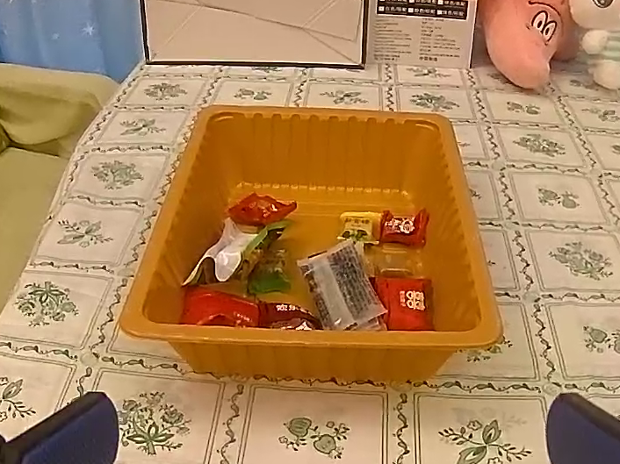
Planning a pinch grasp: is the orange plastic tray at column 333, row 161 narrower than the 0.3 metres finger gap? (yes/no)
Yes
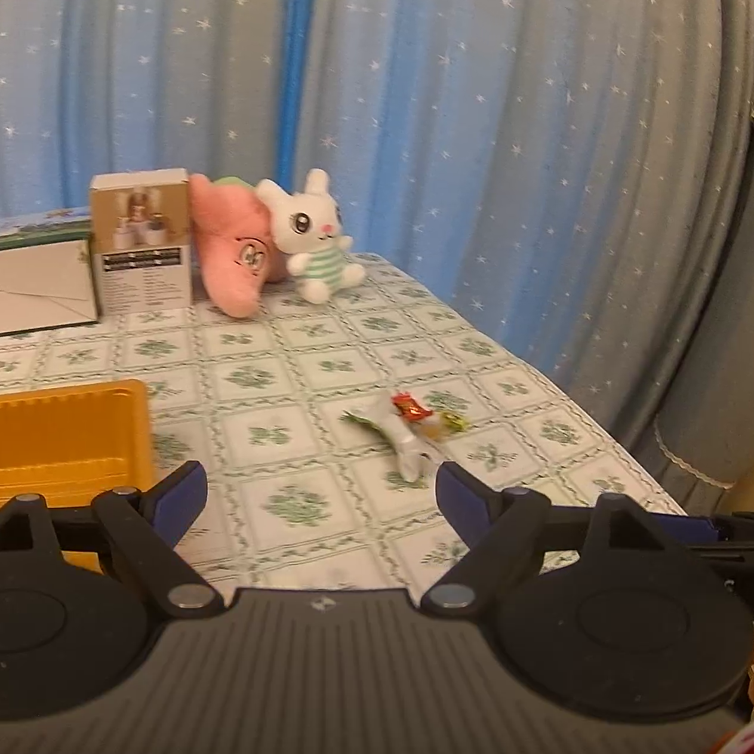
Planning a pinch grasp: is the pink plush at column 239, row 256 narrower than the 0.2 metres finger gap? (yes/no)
Yes
